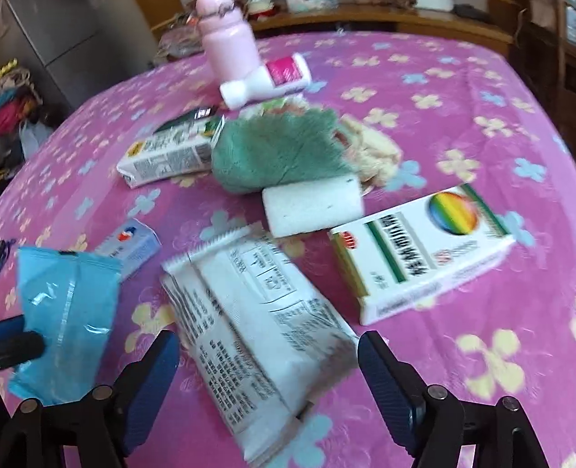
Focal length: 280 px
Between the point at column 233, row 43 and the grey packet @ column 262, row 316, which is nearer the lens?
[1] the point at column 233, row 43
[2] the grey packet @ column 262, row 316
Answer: [2]
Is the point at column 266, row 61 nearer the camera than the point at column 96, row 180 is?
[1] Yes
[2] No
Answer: [2]
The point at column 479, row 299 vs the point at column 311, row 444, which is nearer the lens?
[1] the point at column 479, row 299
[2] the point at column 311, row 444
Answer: [2]
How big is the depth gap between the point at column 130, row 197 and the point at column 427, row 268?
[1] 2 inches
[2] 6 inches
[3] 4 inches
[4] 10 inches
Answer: [2]
